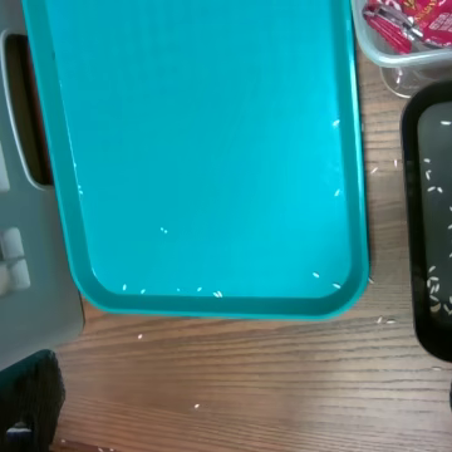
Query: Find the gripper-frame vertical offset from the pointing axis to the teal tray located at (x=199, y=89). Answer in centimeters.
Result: 3.1 centimeters up.
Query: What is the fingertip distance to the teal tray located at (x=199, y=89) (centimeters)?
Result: About 29.9 centimeters.
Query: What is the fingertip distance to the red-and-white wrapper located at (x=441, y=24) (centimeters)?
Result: About 18.4 centimeters.
